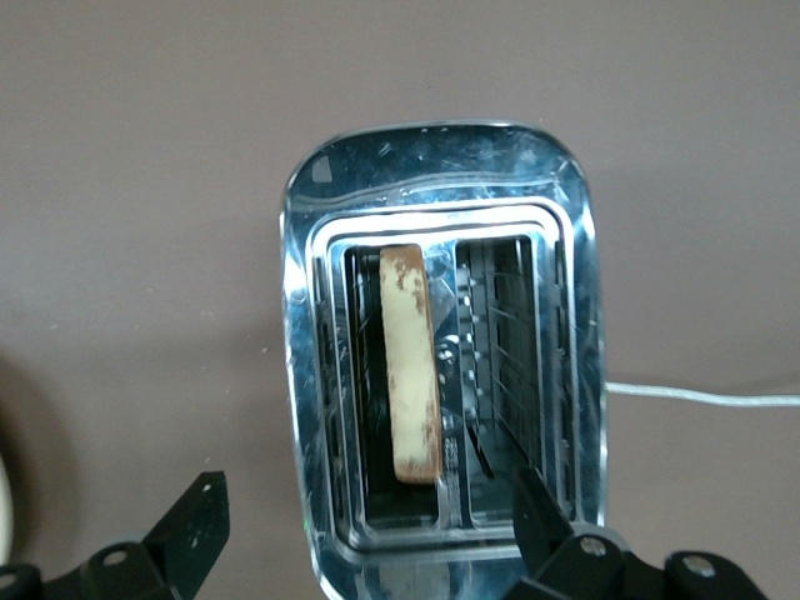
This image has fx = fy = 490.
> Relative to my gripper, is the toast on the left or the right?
Right.
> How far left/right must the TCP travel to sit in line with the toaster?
Right: 3 centimeters.
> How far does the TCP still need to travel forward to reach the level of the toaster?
7 centimeters.
